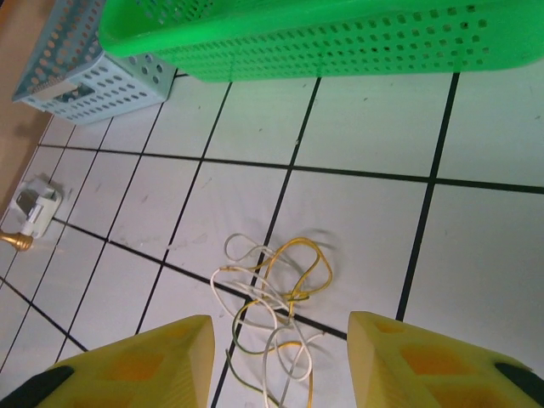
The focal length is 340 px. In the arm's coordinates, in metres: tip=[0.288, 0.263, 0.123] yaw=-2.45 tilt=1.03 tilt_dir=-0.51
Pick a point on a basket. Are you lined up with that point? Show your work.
Basket: pixel (70, 80)
Spot straight below the gripper: (387, 349)
Gap right in the image ≈ -0.252 m
Gap up in the image ≈ 0.259 m
Image right, in the arm's axes = (cos(yaw), sin(yaw)) = (cos(-2.45), sin(-2.45)) = (-0.770, -0.638)
Image up, in the arm's axes = (-sin(yaw), cos(yaw)) = (0.638, -0.770)
Move = gap right × image right + gap up × image up = -0.252 × (-0.770, -0.638) + 0.259 × (0.638, -0.770) = (0.359, -0.039) m
Target = tip + move = (0.288, 0.263) + (0.359, -0.039) = (0.647, 0.224) m
Length of the move = √(0.359² + (-0.039)²) = 0.361 m
Lined up (within 0.02 m)? 0.361 ≥ 0.02, so no
